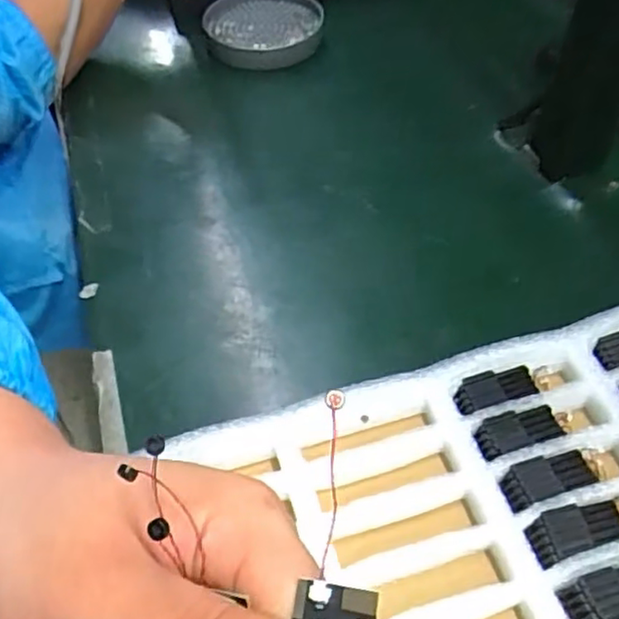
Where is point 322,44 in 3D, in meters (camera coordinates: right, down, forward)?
(0.012, -0.262, 0.645)

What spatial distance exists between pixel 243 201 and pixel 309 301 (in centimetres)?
11.6

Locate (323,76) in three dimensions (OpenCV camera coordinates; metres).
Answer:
(0.013, -0.222, 0.622)

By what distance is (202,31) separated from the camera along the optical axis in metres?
0.663

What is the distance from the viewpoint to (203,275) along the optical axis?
17.76 inches

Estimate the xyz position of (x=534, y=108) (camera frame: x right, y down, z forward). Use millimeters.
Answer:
(180, -161, 534)

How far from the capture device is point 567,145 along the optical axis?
19.98 inches

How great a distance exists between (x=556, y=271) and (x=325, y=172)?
0.190 meters

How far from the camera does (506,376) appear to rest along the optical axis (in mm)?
334

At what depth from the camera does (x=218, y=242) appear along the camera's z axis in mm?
471

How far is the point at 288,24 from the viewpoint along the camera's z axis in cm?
65.7

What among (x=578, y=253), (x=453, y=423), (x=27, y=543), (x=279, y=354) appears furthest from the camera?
(x=578, y=253)

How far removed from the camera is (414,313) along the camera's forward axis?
434mm

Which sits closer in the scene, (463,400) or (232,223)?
(463,400)

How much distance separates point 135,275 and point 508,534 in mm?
298

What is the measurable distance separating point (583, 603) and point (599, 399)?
0.333 feet

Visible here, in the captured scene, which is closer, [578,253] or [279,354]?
[279,354]

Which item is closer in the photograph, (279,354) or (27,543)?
(27,543)

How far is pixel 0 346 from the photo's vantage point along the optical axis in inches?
9.53

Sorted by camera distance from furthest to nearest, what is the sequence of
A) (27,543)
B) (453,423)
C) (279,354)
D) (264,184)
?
1. (264,184)
2. (279,354)
3. (453,423)
4. (27,543)

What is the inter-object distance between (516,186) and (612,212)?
70 mm

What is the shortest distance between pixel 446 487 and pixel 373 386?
0.194ft

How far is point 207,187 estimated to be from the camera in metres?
0.519
